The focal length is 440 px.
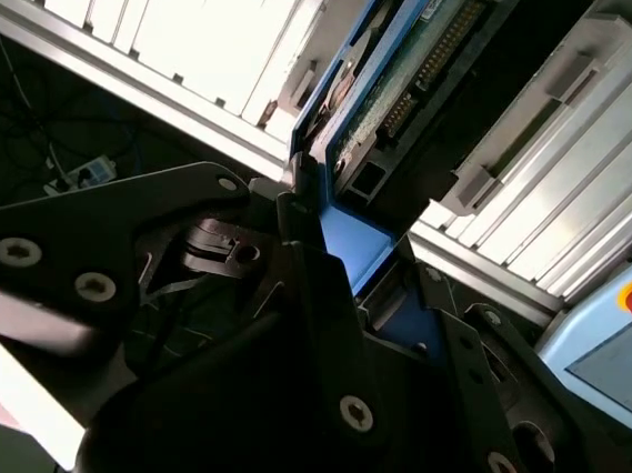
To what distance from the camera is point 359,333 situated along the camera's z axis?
0.083 meters

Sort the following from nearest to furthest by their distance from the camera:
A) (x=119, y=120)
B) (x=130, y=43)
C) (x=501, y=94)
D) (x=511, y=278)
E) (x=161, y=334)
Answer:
(x=501, y=94)
(x=130, y=43)
(x=511, y=278)
(x=119, y=120)
(x=161, y=334)

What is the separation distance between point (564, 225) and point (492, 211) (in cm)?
7.4

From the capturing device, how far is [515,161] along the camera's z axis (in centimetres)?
37.9

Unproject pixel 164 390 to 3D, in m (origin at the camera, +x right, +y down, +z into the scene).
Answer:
(-0.022, 0.022, 0.063)

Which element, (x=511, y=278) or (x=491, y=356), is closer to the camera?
(x=491, y=356)

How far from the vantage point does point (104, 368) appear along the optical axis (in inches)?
2.65

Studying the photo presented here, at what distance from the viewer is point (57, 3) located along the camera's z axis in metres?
0.338

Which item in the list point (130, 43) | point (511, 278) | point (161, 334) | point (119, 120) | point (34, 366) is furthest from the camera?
point (161, 334)

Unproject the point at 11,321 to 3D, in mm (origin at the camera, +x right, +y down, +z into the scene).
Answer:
(-44, 12, 62)

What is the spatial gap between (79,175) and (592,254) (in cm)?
132.5

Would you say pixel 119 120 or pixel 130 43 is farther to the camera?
pixel 119 120

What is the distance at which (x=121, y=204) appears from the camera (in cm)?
8.6

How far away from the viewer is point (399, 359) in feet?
0.303

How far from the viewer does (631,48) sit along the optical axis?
351mm

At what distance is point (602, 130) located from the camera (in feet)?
1.256

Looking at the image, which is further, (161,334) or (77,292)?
(161,334)

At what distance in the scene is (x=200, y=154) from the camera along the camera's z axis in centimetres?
128.1

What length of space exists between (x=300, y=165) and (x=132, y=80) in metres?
0.290

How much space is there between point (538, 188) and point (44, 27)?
449 millimetres

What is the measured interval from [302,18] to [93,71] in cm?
18.1

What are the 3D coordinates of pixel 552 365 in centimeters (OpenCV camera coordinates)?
(25.0, 13.7, 46.9)
